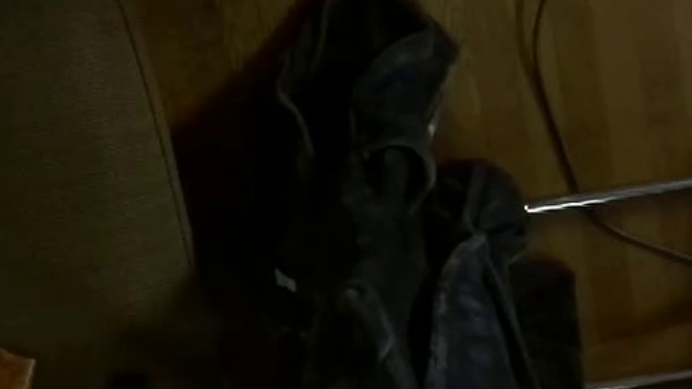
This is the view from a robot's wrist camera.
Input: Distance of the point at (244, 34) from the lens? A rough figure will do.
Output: 129 cm.
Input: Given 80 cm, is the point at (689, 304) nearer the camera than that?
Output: No.
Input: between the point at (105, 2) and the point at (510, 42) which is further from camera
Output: The point at (510, 42).
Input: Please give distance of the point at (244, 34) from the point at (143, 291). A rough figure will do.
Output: 51 cm.
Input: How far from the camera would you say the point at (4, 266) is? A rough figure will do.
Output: 85 cm.
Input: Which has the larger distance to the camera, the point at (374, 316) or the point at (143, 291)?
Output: The point at (143, 291).
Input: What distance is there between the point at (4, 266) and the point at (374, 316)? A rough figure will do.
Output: 37 cm.
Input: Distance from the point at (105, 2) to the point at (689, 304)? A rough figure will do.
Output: 95 cm.
